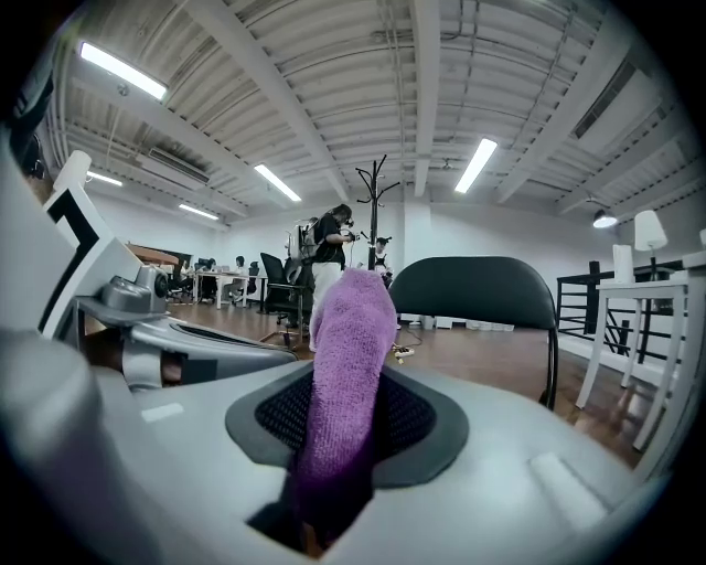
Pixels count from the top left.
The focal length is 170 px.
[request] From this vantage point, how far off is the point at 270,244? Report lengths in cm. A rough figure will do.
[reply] About 387 cm.
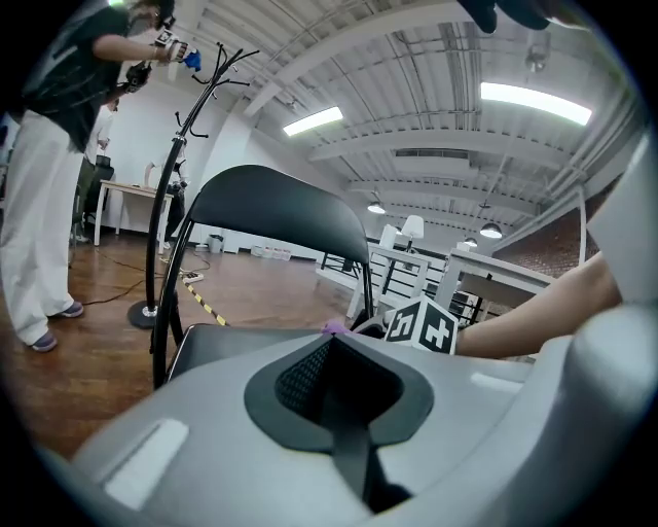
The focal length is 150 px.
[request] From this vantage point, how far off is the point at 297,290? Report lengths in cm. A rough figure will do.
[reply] About 185 cm.
